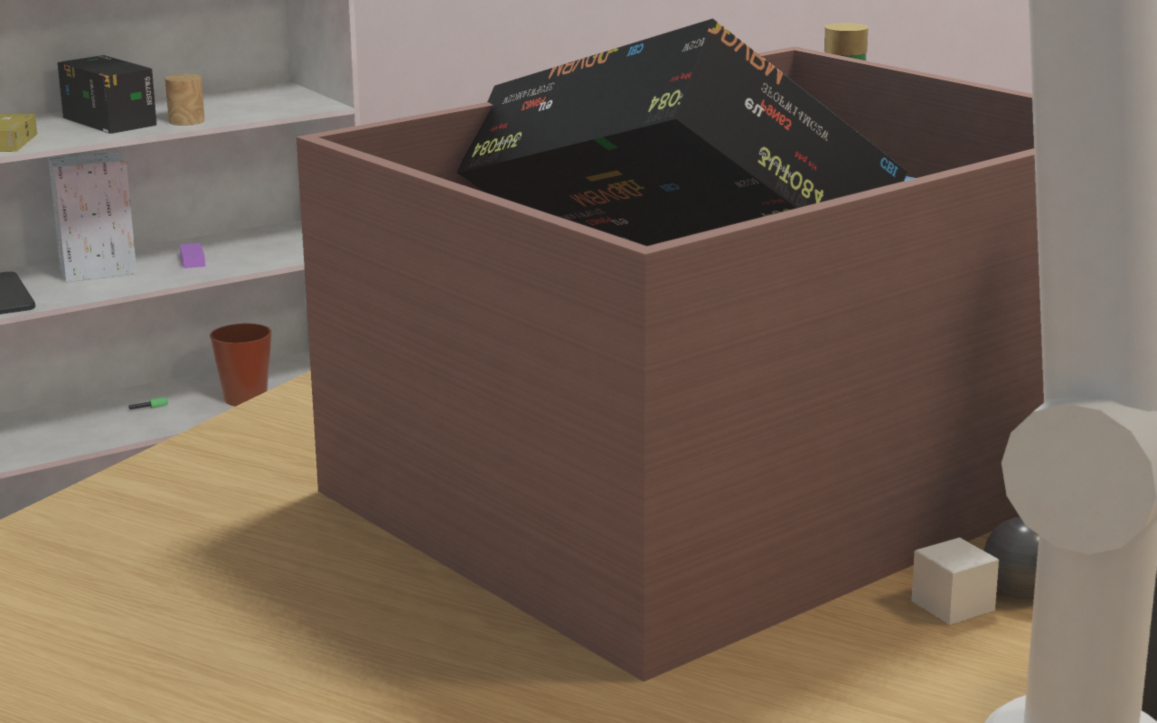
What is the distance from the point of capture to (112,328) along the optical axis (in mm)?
2662

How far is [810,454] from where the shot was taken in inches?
38.24

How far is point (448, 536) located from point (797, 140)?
0.29 meters

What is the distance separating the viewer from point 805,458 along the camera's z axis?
0.97 metres

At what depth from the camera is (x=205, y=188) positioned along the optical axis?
8.777 ft

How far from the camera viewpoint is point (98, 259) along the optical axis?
250.2cm

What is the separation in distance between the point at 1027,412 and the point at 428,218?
362 mm

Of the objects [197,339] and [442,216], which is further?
[197,339]

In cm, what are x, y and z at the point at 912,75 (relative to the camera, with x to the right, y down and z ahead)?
(21.5, -18.5, 122.6)

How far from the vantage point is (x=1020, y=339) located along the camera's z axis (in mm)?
1062

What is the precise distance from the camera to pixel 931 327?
1007 mm

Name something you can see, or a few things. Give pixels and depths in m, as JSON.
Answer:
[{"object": "box", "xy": [669, 140], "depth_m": 0.998}]

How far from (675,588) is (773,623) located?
0.08 metres

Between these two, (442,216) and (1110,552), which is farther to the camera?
(442,216)

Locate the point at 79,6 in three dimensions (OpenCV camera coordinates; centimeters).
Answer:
(-65.7, -46.8, 250.5)

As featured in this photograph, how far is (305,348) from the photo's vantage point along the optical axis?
2.83 m

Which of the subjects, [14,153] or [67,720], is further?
[14,153]

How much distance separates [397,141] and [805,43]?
252.4 cm
